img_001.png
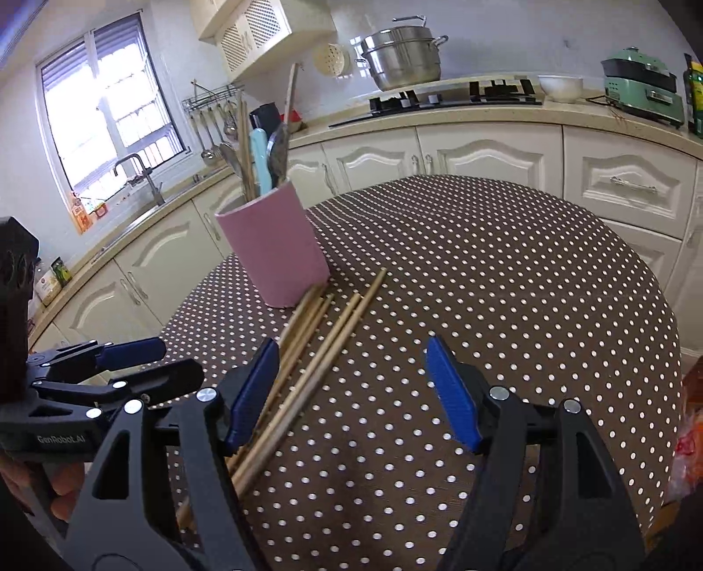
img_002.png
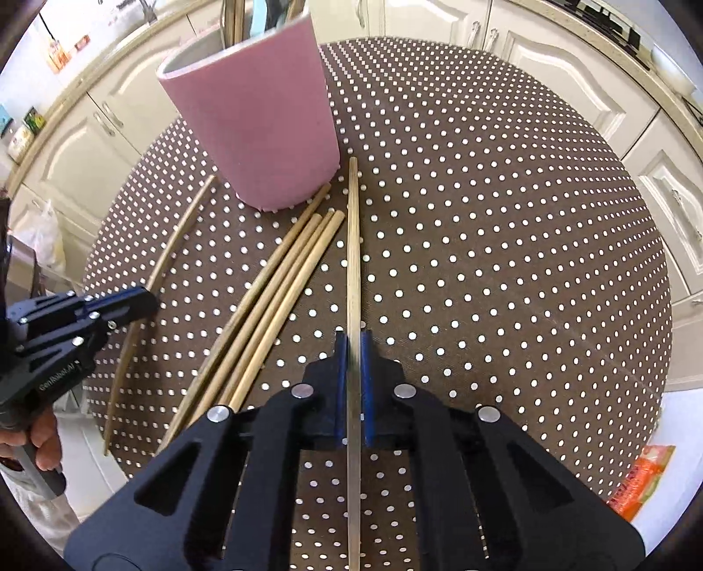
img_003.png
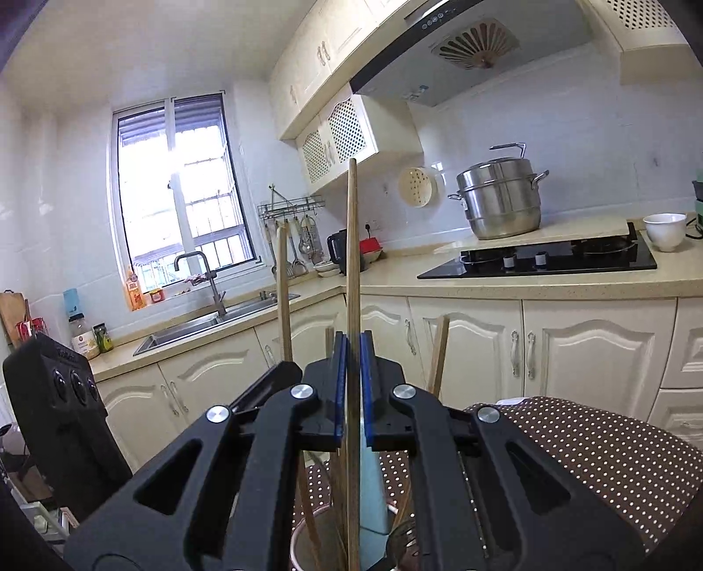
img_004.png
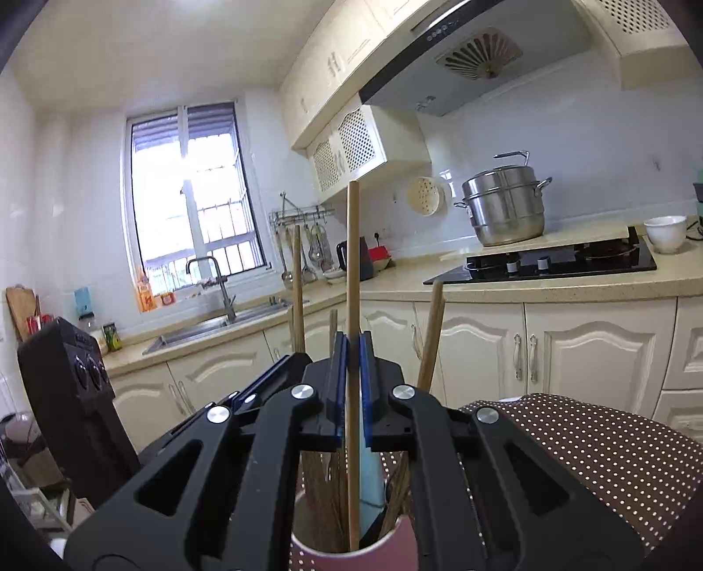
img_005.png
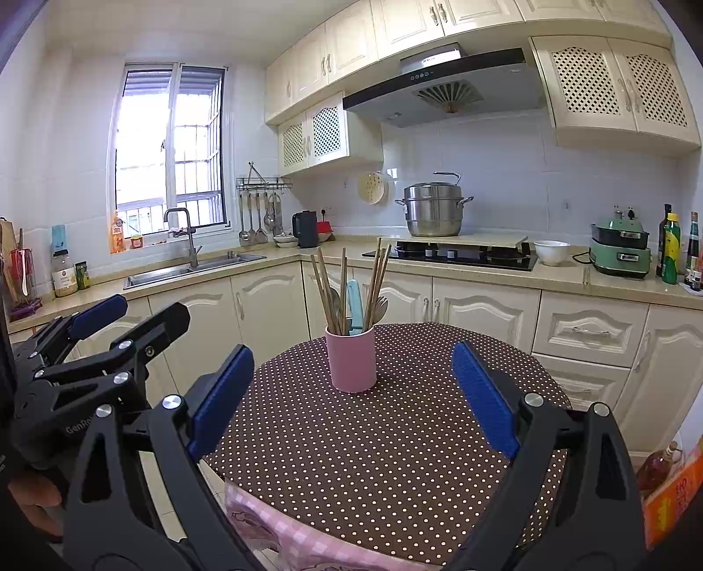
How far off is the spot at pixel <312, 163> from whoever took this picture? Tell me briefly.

Its depth is about 170.0 cm.

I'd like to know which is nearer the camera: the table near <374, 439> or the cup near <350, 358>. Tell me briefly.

That's the table.

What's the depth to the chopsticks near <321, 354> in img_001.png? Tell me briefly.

That's 20.6 cm.

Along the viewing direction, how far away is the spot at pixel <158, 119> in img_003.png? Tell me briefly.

I'd estimate 137.7 cm.

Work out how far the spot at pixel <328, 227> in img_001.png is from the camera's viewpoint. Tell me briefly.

I'd say 39.9 cm.

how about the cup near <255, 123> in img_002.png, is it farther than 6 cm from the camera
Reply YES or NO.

YES

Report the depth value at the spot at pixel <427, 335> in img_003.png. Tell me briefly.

88.8 cm, roughly.

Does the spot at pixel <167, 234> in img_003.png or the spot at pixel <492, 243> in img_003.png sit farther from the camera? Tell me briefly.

The farther one is the spot at pixel <167, 234> in img_003.png.

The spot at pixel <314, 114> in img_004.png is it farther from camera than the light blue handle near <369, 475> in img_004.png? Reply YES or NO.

YES

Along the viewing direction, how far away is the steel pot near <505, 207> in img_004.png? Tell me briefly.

Close to 74.3 cm.

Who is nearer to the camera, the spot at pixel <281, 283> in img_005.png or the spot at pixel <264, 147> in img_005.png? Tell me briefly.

The spot at pixel <281, 283> in img_005.png is closest.

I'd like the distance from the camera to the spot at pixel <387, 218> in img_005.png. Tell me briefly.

Estimated at 176.7 cm.

